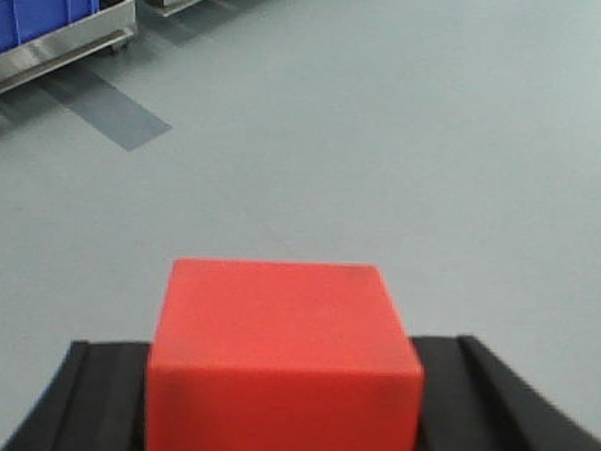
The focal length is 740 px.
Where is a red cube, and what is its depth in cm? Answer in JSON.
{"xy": [286, 378], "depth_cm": 9.7}
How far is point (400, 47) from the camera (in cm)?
204.4
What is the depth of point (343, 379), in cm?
9.7
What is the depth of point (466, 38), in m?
2.070
